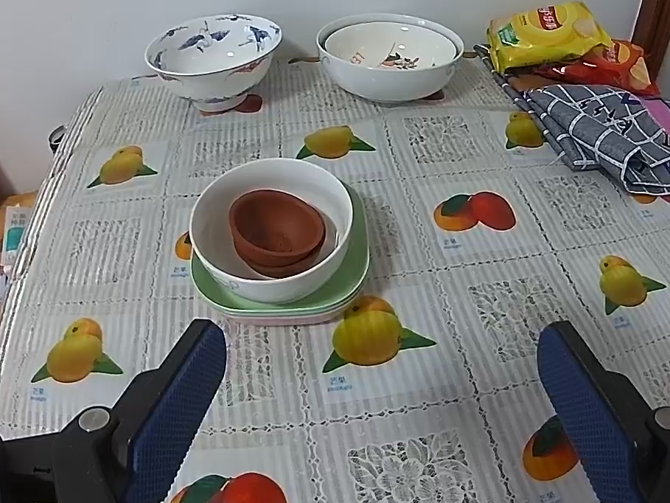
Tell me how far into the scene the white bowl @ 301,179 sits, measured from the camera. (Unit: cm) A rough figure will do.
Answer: 37
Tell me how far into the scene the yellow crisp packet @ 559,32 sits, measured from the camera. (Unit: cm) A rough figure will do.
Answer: 60
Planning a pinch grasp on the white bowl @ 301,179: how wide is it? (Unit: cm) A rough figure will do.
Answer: 12
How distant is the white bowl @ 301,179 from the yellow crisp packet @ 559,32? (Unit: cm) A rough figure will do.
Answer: 46
